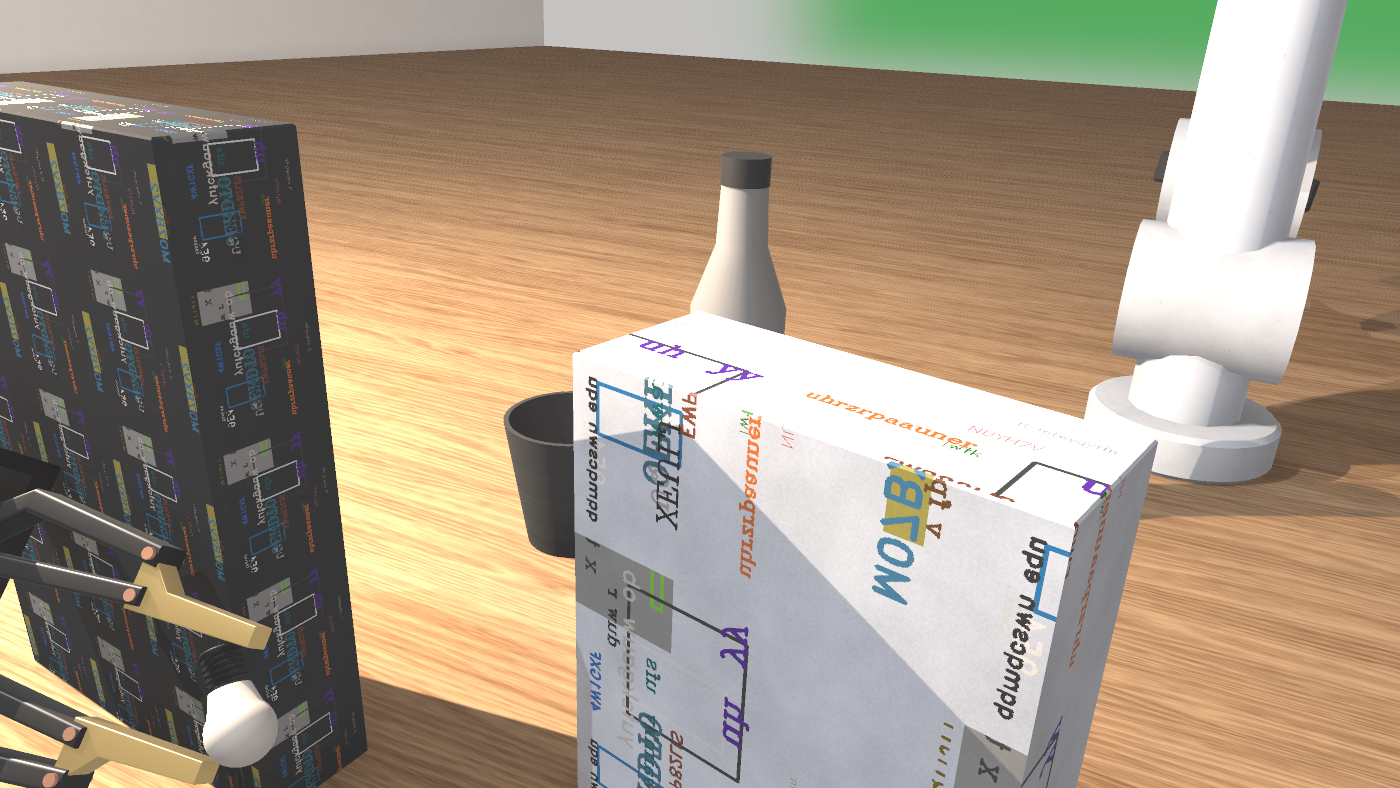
(1) hey which is further back, the box at 177,410 or the spot at 311,728
Format: JSON
Solution: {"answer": "spot at 311,728"}
(2) Quick one: the bulb at 234,710 nearer the lens than the spot at 971,295? Format: JSON
Solution: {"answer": true}
(3) Is the spot at 278,78 farther from the camera than the spot at 1159,624, or is it the other way around? Format: JSON
Solution: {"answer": "spot at 278,78"}
(4) Let me know the depth of the spot at 194,675. In centimetres, please. Round it. Format: JSON
Solution: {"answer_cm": 39}
(5) Tell me how far into the scene the spot at 1000,455 sits, measured from the camera. In centimetres, please. Round it. Format: JSON
Solution: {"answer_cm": 27}
